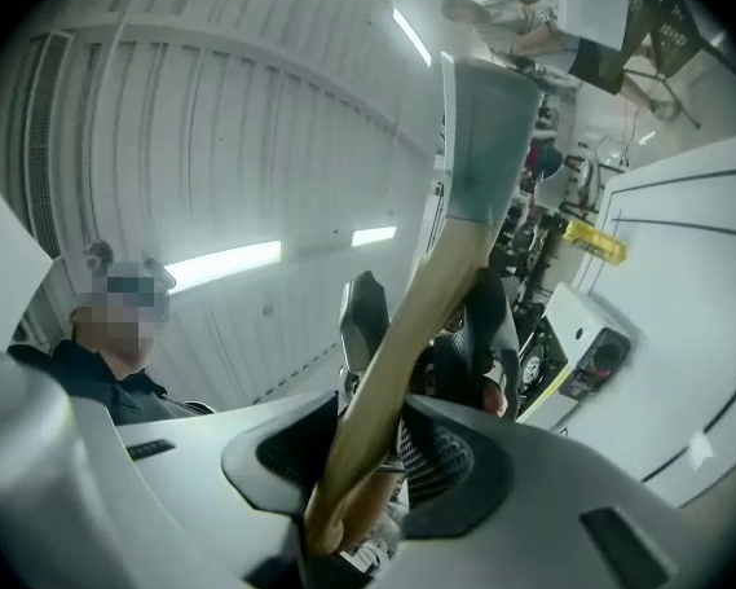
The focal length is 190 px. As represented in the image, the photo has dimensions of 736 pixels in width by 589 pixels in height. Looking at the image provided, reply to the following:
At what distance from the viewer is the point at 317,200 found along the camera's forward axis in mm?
2096

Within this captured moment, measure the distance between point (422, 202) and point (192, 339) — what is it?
4965 mm

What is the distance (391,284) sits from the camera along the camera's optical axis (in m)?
4.77

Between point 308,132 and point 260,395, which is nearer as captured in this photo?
point 308,132

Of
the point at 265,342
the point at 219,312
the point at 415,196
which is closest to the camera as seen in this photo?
the point at 219,312

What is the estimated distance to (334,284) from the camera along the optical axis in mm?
2971

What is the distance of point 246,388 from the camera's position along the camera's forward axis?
2133 millimetres

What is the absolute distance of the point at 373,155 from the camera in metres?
2.51

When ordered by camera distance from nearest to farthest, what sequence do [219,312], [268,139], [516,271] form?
[268,139]
[219,312]
[516,271]

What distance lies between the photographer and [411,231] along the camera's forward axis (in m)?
4.57

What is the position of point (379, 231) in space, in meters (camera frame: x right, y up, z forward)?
(0.164, 0.904, 2.721)

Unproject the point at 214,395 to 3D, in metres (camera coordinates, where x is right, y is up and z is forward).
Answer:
(-1.744, -1.120, 1.728)

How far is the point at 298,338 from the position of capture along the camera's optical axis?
2.70 m

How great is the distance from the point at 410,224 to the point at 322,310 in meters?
2.89

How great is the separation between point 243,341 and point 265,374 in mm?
713

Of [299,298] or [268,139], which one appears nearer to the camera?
[268,139]

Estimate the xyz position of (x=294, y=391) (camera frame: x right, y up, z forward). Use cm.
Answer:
(-112.3, -146.3, 268.2)

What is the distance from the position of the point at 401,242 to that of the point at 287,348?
10.608 ft

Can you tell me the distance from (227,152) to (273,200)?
598 millimetres

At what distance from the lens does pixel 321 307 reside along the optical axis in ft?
9.55

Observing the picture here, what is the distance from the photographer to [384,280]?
172.41 inches

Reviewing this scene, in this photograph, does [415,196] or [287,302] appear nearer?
[287,302]

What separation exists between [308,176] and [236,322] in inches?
66.83
